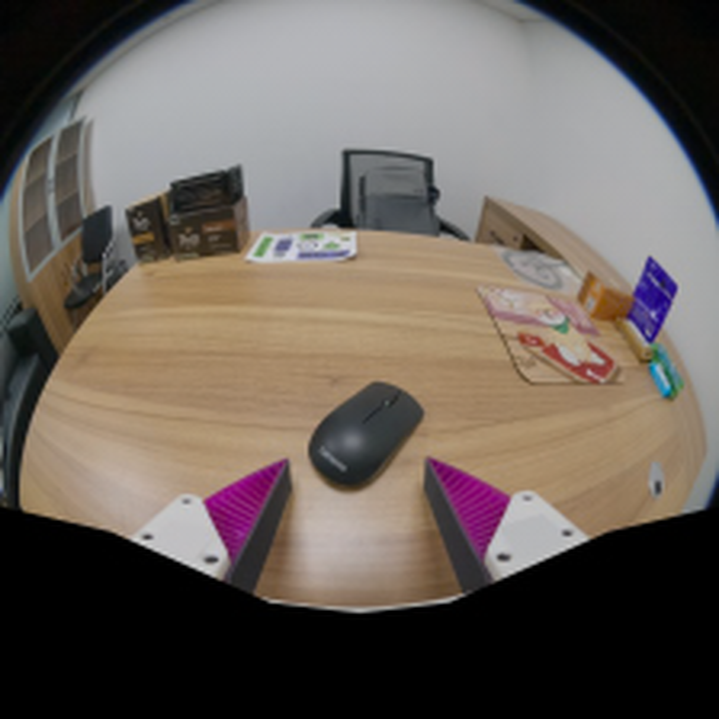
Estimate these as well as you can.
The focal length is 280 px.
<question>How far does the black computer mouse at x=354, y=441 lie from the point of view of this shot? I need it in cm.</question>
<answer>19.9 cm</answer>
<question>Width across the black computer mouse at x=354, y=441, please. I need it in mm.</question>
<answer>52 mm</answer>
